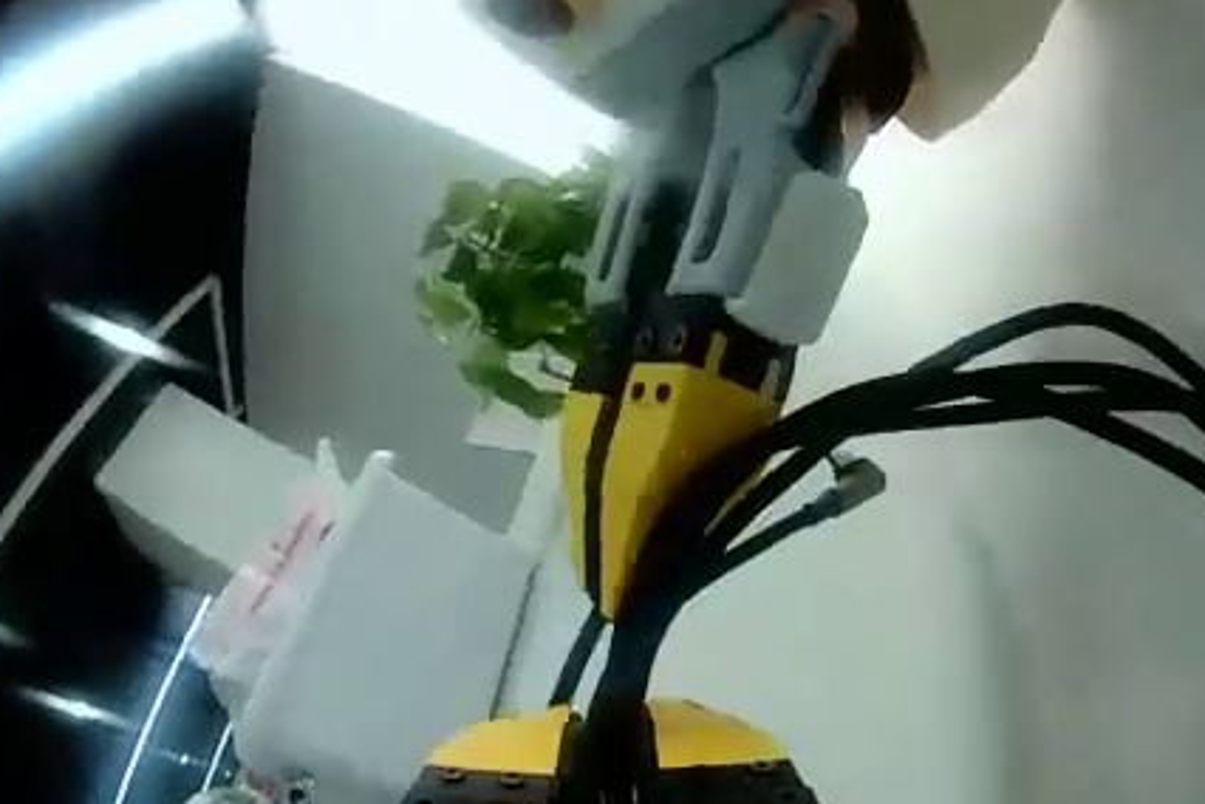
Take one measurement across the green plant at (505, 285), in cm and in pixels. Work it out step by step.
Real size ≈ 30.6 cm
Endpoints: (490, 397), (520, 175)
Size in pixels = sqrt((520 - 490)^2 + (397 - 175)^2) = 224 px
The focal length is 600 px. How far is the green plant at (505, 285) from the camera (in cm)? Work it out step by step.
Distance from the camera = focal length * real size / size in pixels = 600 * 30.6 / 224 = 82.0 cm
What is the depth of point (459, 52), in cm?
197.5
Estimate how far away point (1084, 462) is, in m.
0.116
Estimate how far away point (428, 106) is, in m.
2.152
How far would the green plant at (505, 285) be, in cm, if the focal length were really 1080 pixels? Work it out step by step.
Distance from the camera = focal length * real size / size in pixels = 1080 * 30.6 / 224 = 147.5 cm
